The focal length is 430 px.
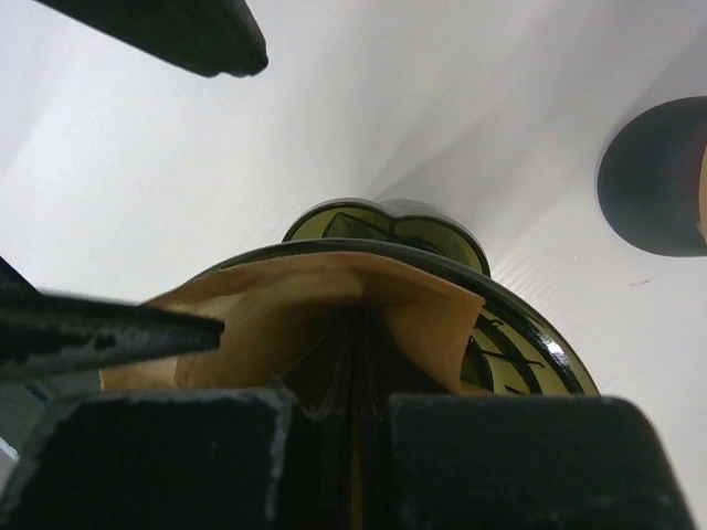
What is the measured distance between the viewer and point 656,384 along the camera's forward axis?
278 millimetres

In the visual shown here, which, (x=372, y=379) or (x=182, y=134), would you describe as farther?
(x=182, y=134)

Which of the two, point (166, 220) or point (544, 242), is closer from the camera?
point (544, 242)

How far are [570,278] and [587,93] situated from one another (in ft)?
0.371

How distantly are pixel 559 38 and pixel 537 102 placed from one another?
0.038 meters

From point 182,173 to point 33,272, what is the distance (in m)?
0.156

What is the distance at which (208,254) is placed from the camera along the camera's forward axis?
31.3 centimetres

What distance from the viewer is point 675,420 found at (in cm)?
28.0

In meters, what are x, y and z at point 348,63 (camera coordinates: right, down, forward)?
(-0.006, -0.130, 0.275)

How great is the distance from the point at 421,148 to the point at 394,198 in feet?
0.117

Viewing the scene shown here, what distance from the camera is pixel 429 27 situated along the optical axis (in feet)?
0.864

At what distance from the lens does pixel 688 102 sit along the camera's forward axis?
0.788ft

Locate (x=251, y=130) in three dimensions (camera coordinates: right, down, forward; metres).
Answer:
(-0.073, -0.093, 0.292)

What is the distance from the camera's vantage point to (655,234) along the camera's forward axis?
243mm

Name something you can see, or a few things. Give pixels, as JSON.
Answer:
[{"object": "brown paper coffee filter", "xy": [299, 298]}]

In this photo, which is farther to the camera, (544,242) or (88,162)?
(88,162)

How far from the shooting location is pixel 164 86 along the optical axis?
0.296 metres

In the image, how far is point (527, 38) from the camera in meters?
0.256
